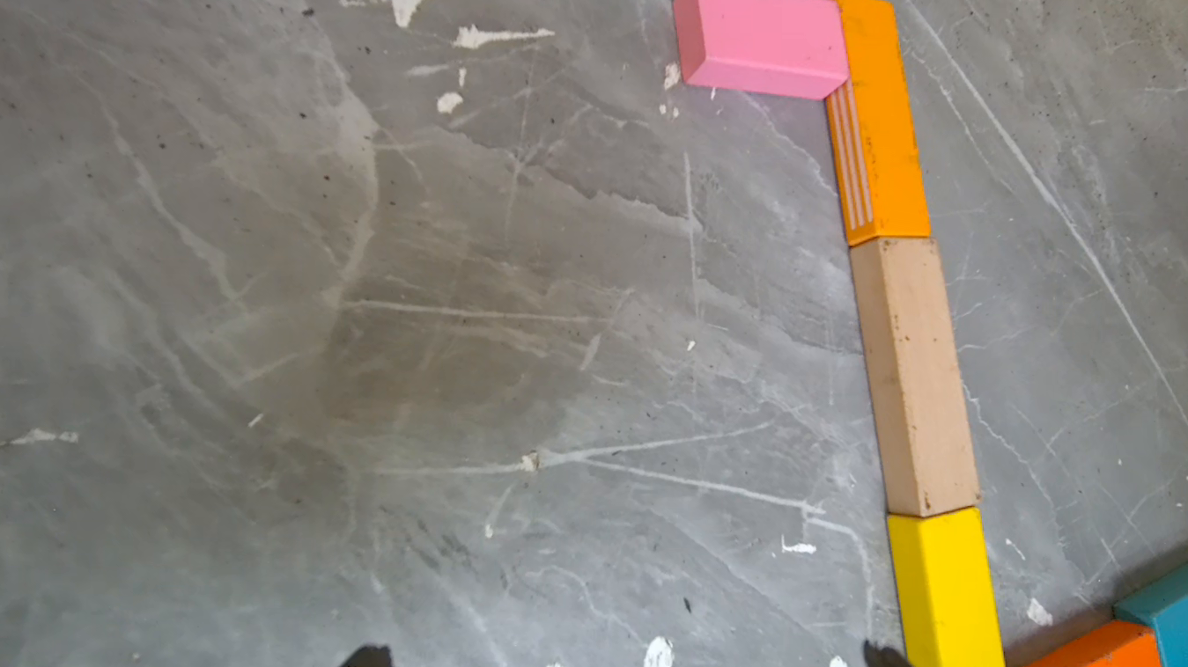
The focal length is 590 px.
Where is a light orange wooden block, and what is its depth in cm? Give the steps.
Position in the image: (932, 482)
Edge pixels: (869, 382), (958, 369)
Apparent size = sqrt((958 - 869)^2 + (382 - 369)^2) = 90 px
Real size: about 3.2 cm
Distance from the camera = focal length * real size / apparent size = 590 * 3.2 / 90 = 21.0 cm
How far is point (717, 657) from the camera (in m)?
0.17
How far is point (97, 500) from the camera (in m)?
0.12
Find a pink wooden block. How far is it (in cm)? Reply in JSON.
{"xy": [762, 39], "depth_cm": 19.3}
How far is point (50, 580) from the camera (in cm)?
11.6
